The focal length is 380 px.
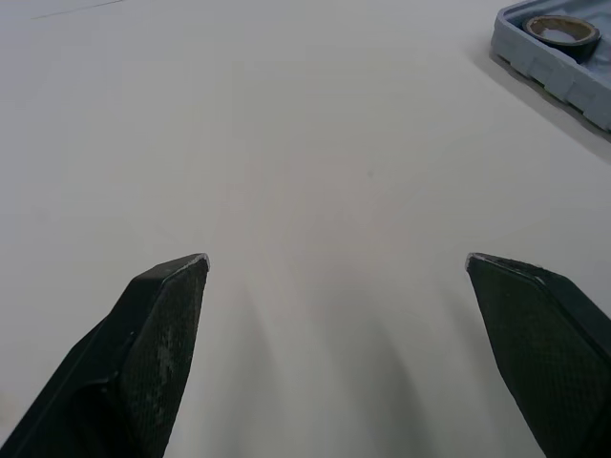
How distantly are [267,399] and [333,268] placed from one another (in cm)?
5.3

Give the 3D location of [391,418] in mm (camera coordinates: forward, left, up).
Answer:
(114, -26, -58)

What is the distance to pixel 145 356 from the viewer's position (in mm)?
62

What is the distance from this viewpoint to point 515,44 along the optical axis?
0.682ft

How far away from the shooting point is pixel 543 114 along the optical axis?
0.641 ft

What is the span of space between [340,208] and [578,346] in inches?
4.34

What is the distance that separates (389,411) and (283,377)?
0.114 feet

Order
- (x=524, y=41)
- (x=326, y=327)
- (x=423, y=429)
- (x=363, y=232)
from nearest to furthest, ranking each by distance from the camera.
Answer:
(x=423, y=429)
(x=326, y=327)
(x=363, y=232)
(x=524, y=41)

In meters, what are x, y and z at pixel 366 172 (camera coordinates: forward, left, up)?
(0.176, -0.028, 0.026)

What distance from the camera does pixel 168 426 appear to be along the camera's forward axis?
0.070 m

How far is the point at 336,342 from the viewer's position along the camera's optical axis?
0.129m

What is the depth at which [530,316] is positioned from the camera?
0.073 metres

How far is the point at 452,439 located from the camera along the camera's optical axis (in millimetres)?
107

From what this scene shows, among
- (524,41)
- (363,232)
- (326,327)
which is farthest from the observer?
(524,41)

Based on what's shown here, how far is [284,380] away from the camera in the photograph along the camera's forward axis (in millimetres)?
122

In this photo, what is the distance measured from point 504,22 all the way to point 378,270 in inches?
6.71

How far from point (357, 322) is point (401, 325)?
0.015 metres

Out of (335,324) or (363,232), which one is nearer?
(335,324)

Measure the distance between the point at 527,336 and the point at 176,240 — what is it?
12.6 centimetres

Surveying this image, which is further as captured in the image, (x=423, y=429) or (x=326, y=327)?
(x=326, y=327)

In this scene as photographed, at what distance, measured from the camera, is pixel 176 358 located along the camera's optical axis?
0.246ft

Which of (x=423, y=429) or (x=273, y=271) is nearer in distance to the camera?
(x=423, y=429)

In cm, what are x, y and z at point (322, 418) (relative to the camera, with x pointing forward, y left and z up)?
(11.5, -0.5, -5.9)
